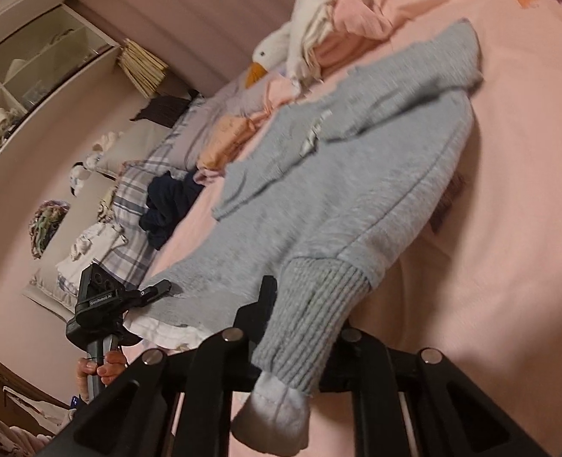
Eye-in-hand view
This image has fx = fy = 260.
Quick one: depth of the surface at x=149, y=85 (centimetres)? No need to be exact. Answer in JSON.
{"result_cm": 143}
Depth-wise, which is further back, the surface at x=434, y=61 or the surface at x=411, y=373? Answer in JSON.
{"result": "surface at x=434, y=61"}
The surface at x=108, y=268 from the surface at x=411, y=373, distance (centimetres)? No need to be exact. Answer in JSON.
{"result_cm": 100}
Tell me the distance from the camera to the surface at x=108, y=268. I need it in centimetres. No need to be exact. Answer in JSON.
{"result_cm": 80}
Is it the case that the surface at x=519, y=204 is closer to the camera than the surface at x=456, y=58? Answer in JSON.
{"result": true}
please estimate depth for the surface at x=357, y=232
I need it in centimetres. No need to be exact. Answer in JSON.
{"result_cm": 10}
